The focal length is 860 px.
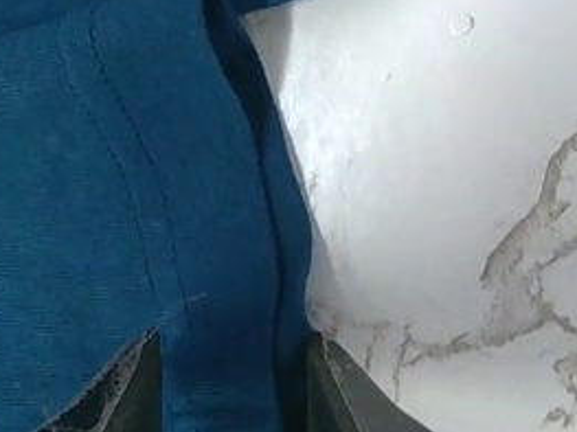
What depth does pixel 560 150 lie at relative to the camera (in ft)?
0.447

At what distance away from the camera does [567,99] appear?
0.135 meters

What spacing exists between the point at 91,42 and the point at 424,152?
0.058 metres

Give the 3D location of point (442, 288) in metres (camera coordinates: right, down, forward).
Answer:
(0.026, 0.012, 0.145)

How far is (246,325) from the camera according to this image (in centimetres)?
15.0

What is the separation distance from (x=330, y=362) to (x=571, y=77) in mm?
57

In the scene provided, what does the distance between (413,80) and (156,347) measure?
0.200ft

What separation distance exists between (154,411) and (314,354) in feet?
0.090

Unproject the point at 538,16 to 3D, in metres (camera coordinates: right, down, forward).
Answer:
(0.038, -0.031, 0.134)

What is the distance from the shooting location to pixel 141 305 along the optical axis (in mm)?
157

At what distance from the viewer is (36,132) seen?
0.487ft

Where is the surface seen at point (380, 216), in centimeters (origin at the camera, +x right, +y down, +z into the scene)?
(1.5, 0.0, 14.6)

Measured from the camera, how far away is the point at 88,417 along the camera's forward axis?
104 millimetres

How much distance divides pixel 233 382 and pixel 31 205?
4.9 cm

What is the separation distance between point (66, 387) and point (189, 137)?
0.189 feet

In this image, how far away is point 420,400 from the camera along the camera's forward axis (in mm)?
149

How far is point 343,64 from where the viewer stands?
0.471 ft

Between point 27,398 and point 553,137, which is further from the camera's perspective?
point 27,398

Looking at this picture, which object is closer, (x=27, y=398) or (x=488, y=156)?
(x=488, y=156)

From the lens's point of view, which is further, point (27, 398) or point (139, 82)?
point (27, 398)

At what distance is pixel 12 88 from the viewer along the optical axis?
14.6 cm
